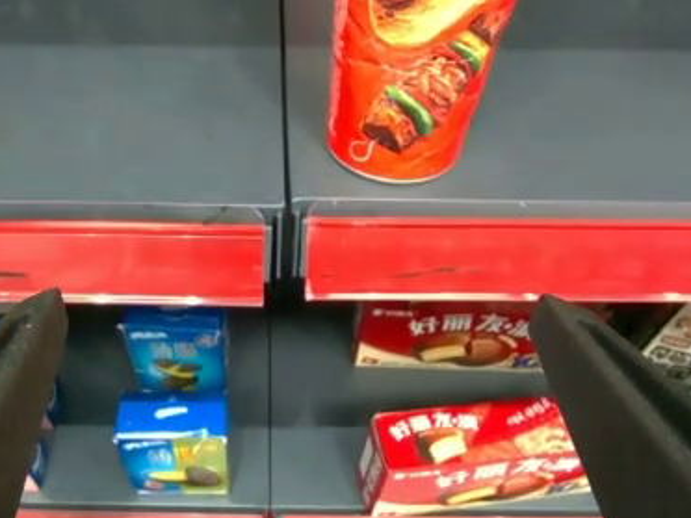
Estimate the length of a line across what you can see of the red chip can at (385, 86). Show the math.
Physical size ≈ 6.3 cm
Endpoints: (332, 84), (482, 91)
Apparent size = √((482 - 332)² + (91 - 84)²) = 150 px
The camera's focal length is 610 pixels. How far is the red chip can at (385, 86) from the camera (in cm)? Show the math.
Depth = focal length · physical size / apparent size = 610 · 6.3 / 150 = 25.6 cm
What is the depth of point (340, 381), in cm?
64.6
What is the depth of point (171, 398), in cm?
51.6
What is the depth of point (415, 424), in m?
0.530
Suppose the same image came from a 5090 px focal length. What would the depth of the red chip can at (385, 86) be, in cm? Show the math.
Depth = focal length · physical size / apparent size = 5090 · 6.3 / 150 = 213.8 cm
